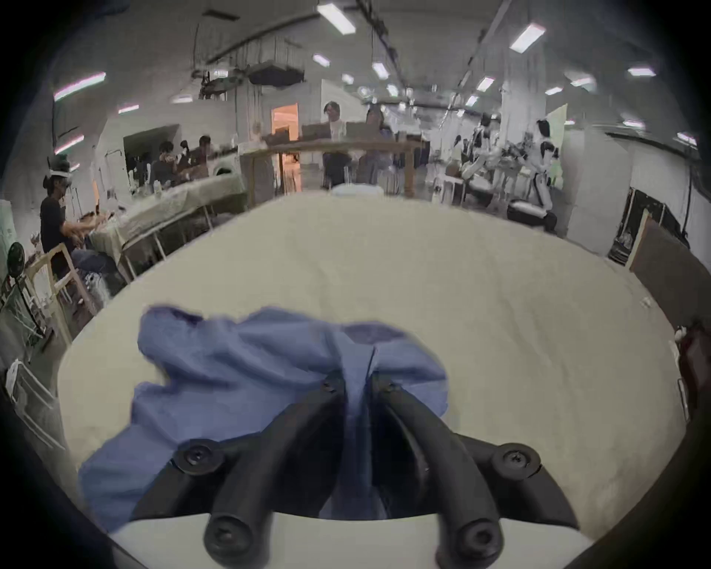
Given the spot at pixel <343, 226> and the spot at pixel <518, 292>, return the one farther from the camera. the spot at pixel <343, 226>
Out of the spot at pixel <294, 388> and the spot at pixel <471, 403>, which one is the farther away? The spot at pixel <471, 403> is more distant.
Depth-wise, the spot at pixel <220, 436> or the spot at pixel <255, 303>: which comes first? The spot at pixel <220, 436> is closer.
